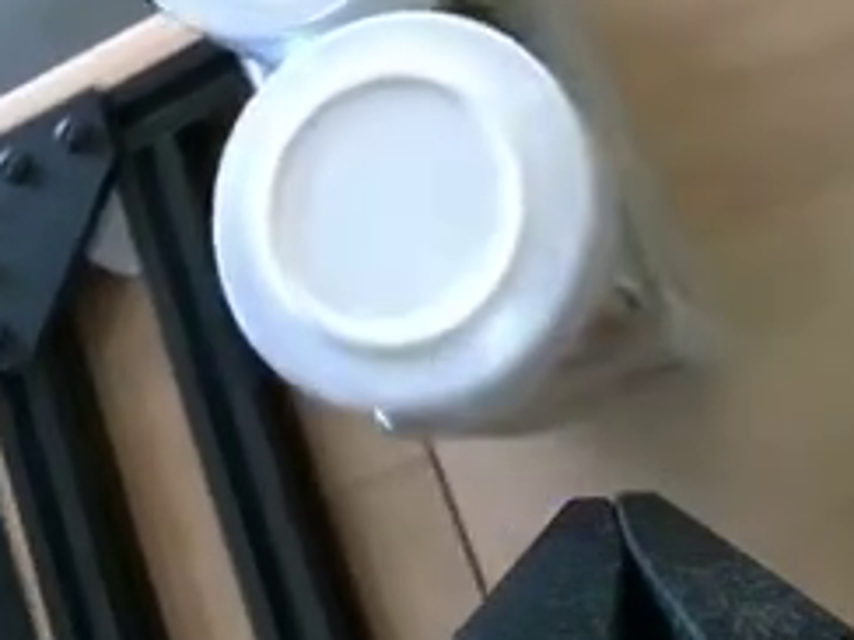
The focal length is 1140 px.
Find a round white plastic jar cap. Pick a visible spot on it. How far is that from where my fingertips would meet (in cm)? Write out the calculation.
Where the fingertips would meet: pixel (599, 550), depth ≈ 11.0 cm
Round white plastic jar cap: pixel (411, 187), depth ≈ 12.3 cm
Forward = object depth − fingertip depth = 12.3 − 11.0 = 1.3 cm
Right of the fingertips ≈ -1.9 cm
Down from the fingertips ≈ -3.7 cm
Total distance = √(forward² + right² + down²) = √(1.3² + (-1.9)² + (-3.7)²) = 4.4 cm
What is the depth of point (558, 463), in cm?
22.5
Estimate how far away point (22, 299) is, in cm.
28.9
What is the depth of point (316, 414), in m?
0.275
